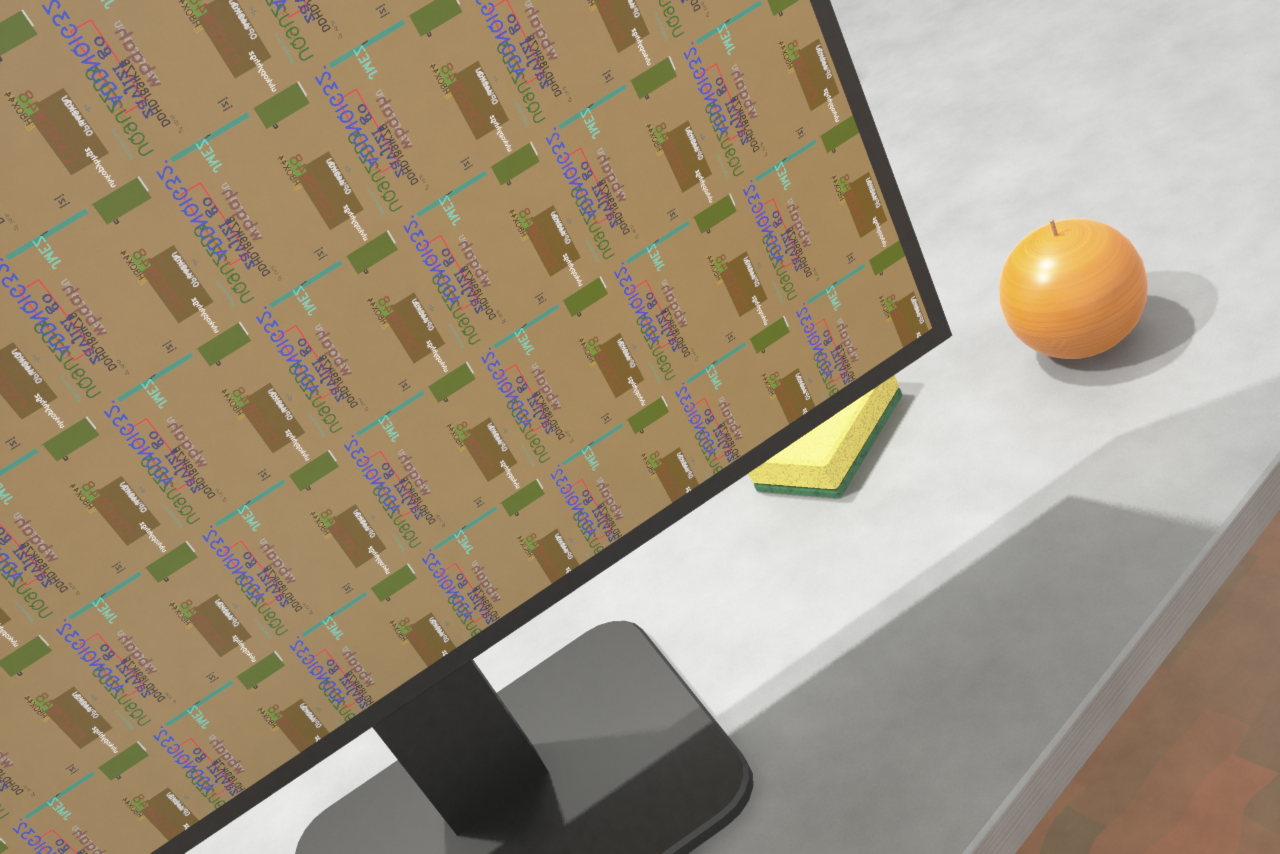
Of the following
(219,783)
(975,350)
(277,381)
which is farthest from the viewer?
(975,350)

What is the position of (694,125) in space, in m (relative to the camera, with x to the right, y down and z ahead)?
(0.023, -0.128, 0.621)

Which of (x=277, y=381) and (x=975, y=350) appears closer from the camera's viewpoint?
(x=277, y=381)

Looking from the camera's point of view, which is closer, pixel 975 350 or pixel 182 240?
pixel 182 240

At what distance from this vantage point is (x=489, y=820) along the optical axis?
2.398 feet

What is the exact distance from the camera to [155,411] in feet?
1.89

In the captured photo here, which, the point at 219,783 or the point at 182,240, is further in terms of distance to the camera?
the point at 219,783

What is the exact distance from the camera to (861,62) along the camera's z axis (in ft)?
4.13

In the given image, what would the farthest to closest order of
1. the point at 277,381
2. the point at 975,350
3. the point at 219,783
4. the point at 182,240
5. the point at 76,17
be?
1. the point at 975,350
2. the point at 219,783
3. the point at 277,381
4. the point at 182,240
5. the point at 76,17

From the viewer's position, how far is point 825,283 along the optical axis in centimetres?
67.9

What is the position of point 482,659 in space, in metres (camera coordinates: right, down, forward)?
(-0.091, 0.134, 0.847)

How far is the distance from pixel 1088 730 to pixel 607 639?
0.26m

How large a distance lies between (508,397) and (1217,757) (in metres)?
1.27

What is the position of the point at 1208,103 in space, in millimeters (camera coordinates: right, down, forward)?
(382, -217, 984)

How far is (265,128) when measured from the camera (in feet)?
1.80

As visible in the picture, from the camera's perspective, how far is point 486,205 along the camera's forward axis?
1.959 ft

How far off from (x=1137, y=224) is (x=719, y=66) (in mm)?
406

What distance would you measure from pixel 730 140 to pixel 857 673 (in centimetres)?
26.9

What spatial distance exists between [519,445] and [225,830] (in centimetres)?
33.4

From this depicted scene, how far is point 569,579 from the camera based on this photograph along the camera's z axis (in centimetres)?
68.7

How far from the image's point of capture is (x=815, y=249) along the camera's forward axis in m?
0.67

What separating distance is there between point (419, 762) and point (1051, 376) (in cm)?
41.0

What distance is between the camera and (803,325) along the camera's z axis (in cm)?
68.3
